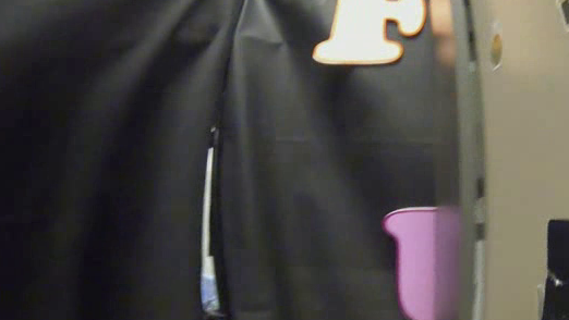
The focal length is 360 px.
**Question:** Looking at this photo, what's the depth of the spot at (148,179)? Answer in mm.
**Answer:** about 565 mm

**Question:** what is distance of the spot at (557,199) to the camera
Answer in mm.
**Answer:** about 154 mm

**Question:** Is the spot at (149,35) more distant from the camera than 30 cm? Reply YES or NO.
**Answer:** YES

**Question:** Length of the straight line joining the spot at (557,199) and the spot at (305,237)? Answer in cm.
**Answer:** about 54.4 cm

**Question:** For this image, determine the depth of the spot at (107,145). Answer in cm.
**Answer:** about 49.6 cm

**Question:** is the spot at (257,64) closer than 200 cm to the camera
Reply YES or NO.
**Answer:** YES

